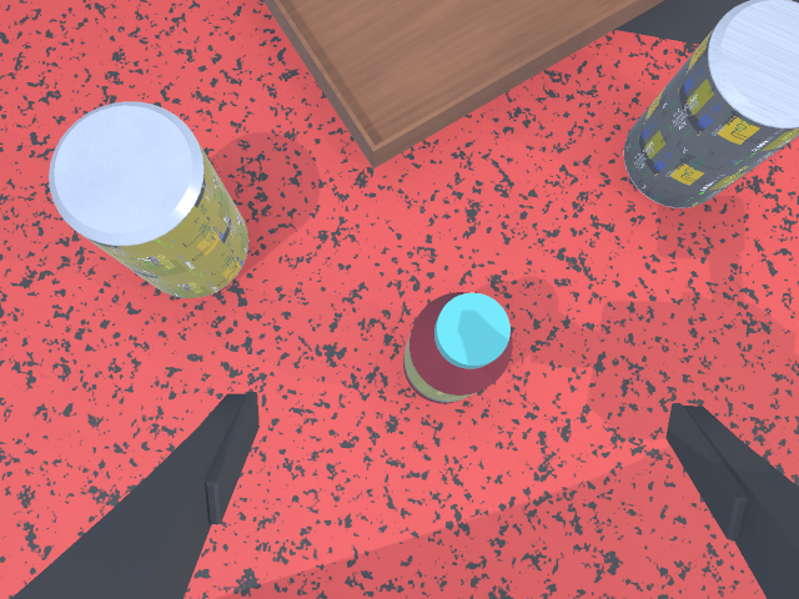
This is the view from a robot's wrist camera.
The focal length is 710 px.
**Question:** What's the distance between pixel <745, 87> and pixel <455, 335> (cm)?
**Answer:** 17.7

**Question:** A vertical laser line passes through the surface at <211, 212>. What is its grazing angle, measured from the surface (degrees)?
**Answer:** 0

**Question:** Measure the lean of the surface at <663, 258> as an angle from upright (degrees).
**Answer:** 90

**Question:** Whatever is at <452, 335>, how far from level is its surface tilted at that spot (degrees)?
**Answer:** 0

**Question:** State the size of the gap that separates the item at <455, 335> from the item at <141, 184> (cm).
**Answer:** 10.7

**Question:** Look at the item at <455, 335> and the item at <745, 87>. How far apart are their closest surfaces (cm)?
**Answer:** 13.8

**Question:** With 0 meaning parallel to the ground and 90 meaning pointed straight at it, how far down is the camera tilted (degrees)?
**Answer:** 79

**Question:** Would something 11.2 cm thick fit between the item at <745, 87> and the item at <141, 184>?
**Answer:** yep

